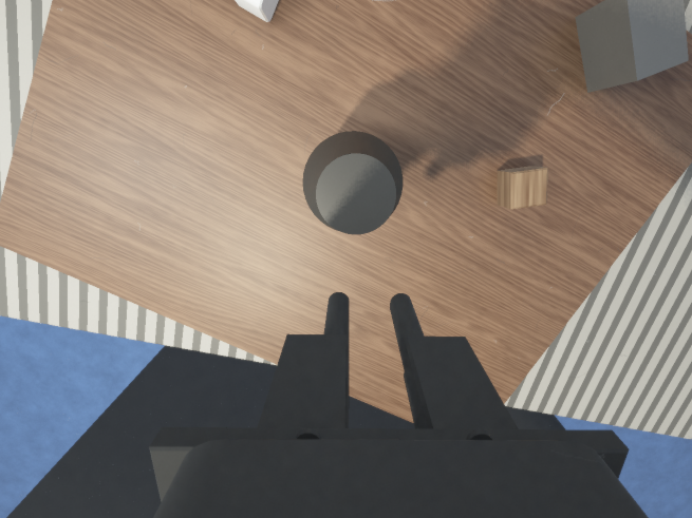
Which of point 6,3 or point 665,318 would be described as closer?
point 6,3

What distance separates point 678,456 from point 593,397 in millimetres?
1646

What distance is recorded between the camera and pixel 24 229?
29.2 cm

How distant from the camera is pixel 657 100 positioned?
10.40 inches

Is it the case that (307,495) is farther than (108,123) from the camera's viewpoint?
No

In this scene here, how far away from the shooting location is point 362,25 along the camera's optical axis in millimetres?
250

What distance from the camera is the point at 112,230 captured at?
292mm

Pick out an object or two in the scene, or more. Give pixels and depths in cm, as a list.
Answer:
- block (522, 187): 25.6 cm
- bottle (353, 181): 13.1 cm

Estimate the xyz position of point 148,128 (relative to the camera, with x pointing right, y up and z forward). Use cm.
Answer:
(-14.6, 9.7, 27.0)

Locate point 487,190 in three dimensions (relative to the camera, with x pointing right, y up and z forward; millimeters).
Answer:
(115, 55, 284)

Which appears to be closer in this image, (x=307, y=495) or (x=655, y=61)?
(x=307, y=495)

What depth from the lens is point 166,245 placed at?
29.6cm

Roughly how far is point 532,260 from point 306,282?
0.195 metres

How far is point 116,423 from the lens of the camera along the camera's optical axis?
62.0cm

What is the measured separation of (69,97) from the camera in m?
0.264

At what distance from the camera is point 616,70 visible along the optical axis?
0.754ft

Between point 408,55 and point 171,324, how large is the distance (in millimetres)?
292

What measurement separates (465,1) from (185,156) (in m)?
0.230
